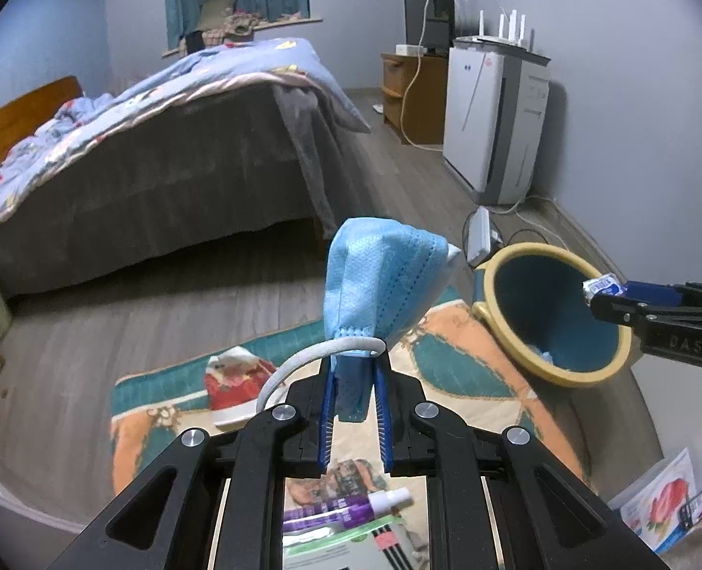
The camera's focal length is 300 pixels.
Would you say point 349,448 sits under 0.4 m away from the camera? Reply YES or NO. YES.
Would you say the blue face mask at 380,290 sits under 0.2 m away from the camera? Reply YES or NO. YES.
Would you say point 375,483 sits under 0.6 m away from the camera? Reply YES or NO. YES.
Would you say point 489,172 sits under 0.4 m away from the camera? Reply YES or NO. NO.
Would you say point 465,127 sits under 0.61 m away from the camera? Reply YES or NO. NO.
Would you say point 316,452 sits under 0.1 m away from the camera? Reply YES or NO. YES.
